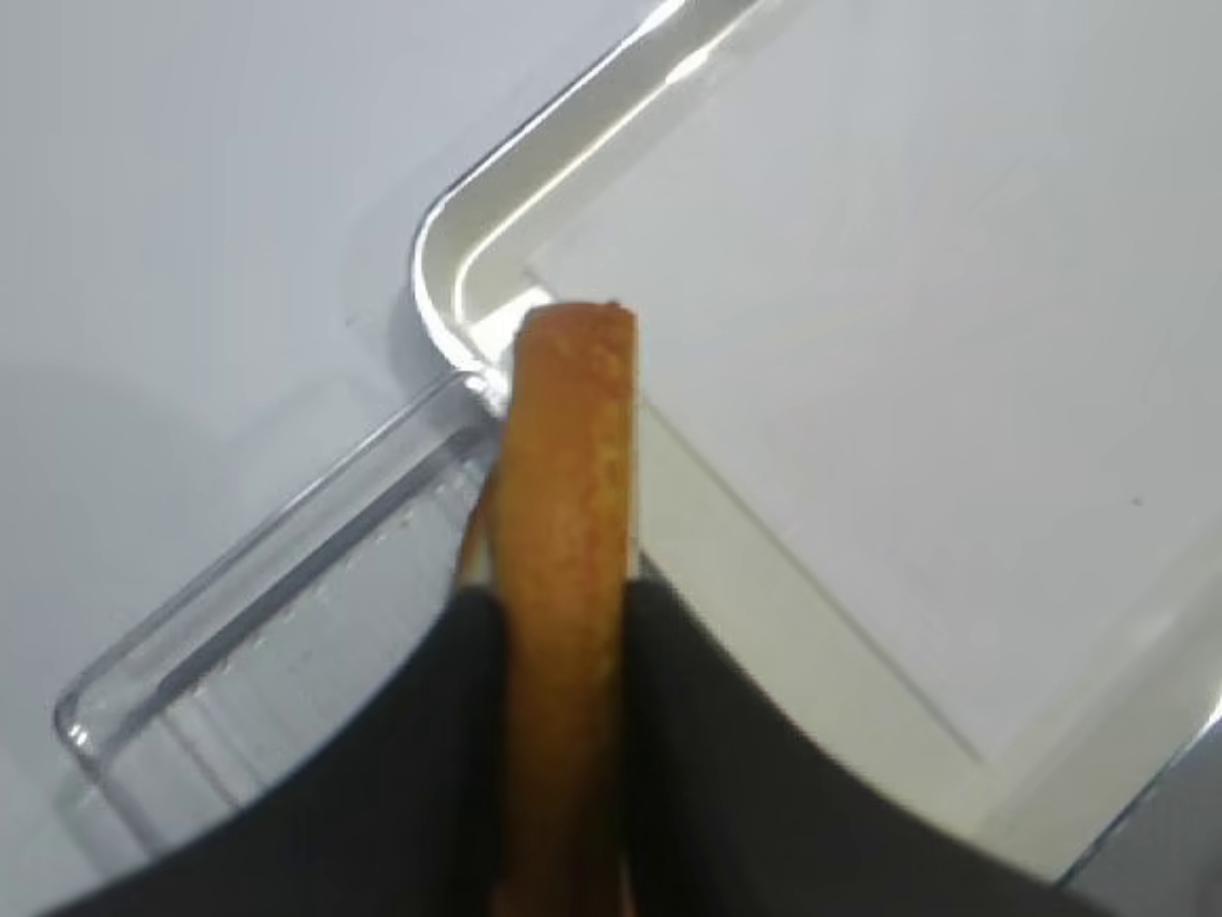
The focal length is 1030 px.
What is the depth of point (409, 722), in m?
0.09
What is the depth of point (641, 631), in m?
0.10
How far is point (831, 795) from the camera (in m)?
0.07
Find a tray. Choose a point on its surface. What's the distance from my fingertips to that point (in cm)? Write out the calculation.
Where the fingertips would meet: pixel (558, 696), depth ≈ 12.1 cm
Tray: pixel (241, 675), depth ≈ 30.0 cm
Forward = object depth − fingertip depth = 30.0 − 12.1 = 17.9 cm
Right of the fingertips ≈ -9.1 cm
Down from the fingertips ≈ 3.5 cm
Total distance = √(forward² + right² + down²) = √(17.9² + (-9.1)² + 3.5²) = 20.4 cm
